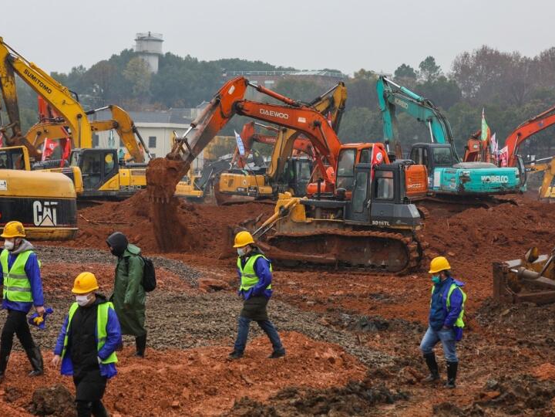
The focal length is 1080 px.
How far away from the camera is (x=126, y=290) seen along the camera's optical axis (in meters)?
11.8

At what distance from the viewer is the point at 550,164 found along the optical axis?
5581 centimetres

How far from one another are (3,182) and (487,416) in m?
8.54

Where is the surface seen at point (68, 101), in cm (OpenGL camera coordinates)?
(-691, 352, -3559)

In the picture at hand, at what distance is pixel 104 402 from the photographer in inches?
407

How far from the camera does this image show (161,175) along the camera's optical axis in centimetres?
2486

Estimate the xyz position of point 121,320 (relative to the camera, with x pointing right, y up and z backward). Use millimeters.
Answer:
(-1693, -1217, -11695)

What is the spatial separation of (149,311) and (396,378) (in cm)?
449

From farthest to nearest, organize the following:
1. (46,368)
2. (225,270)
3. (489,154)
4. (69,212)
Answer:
(489,154) → (225,270) → (69,212) → (46,368)

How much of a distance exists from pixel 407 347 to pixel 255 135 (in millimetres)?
32511

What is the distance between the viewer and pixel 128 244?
11.8 metres

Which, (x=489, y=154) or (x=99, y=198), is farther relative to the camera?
(x=489, y=154)

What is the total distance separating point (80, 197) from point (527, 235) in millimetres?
14254

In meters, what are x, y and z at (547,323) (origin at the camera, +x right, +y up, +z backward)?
(4.02, -1.70, -16.05)

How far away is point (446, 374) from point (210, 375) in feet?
9.97

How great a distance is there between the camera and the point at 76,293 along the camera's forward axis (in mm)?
8891

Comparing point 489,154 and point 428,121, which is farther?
point 489,154

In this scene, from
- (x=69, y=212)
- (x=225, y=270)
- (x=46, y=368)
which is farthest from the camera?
(x=225, y=270)

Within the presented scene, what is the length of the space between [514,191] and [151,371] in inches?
991

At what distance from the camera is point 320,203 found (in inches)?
923

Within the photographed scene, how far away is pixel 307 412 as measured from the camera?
421 inches

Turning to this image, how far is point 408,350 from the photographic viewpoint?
14.5 meters

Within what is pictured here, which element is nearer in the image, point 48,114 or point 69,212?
point 69,212
